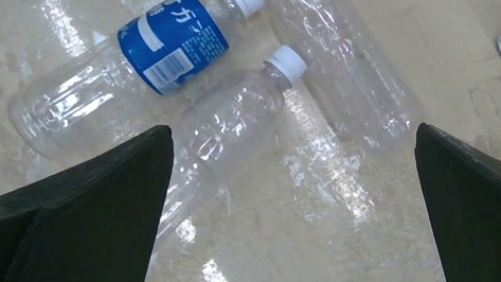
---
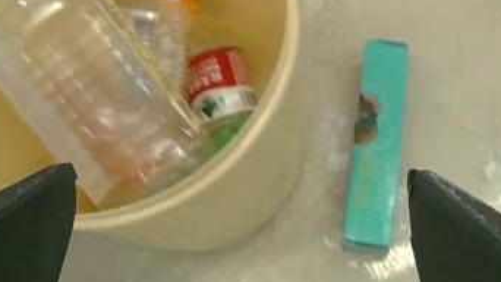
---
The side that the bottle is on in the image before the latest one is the left.
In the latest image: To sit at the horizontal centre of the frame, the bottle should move right.
